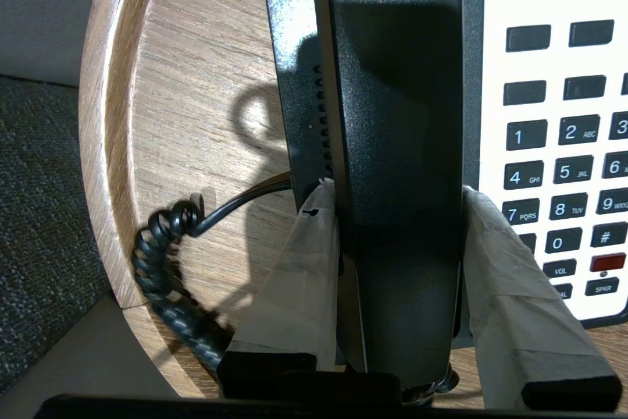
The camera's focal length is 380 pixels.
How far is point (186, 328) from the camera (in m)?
0.19
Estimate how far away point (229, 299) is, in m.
0.20
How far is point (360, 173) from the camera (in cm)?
12.0
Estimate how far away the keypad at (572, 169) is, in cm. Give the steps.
True span: about 1.6 cm
Edge pixels: (555, 171), (592, 167)
Span in the image = sqrt((592 - 555)^2 + (171 - 167)^2) = 37 px
Depth = focal length * true span / span in the image = 380 * 1.6 / 37 = 16.4 cm
